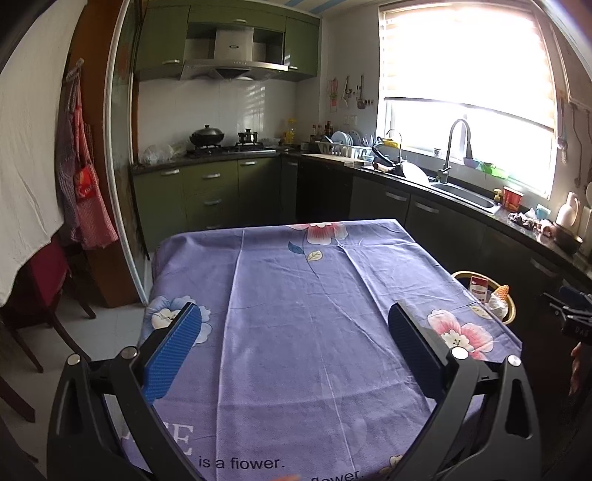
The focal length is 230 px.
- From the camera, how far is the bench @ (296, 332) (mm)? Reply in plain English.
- The range from the camera to the bench @ (296, 332) is 307 millimetres.
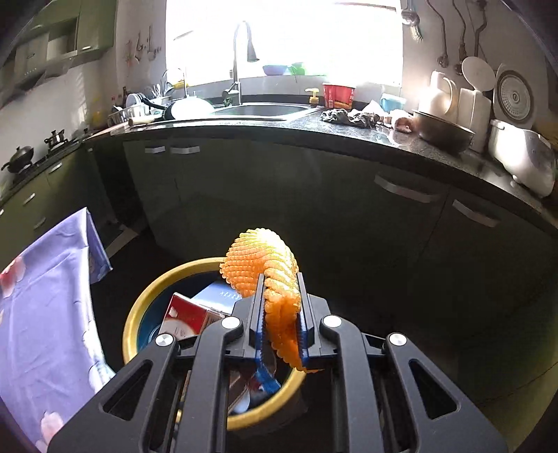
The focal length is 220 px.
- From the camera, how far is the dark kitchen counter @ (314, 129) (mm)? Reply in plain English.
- The range from the camera to the dark kitchen counter @ (314, 129) is 397 millimetres.
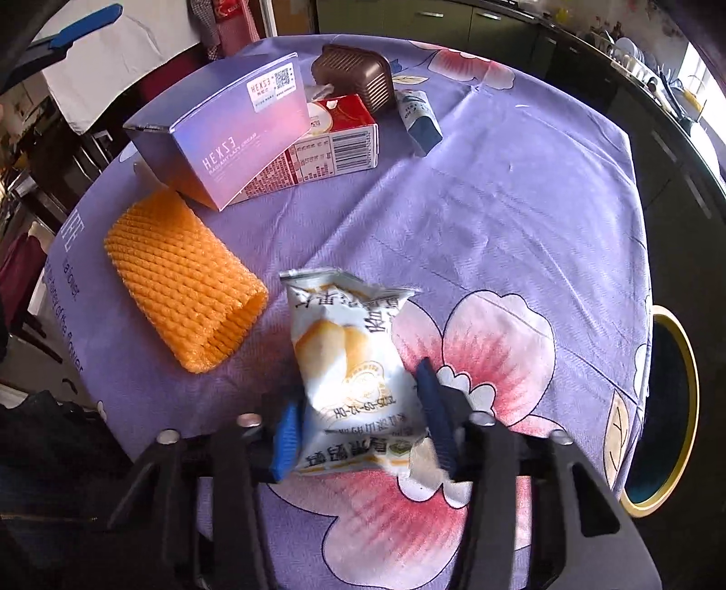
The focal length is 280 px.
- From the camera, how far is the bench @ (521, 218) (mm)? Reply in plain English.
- The range from the camera to the bench @ (521, 218) is 158 millimetres.
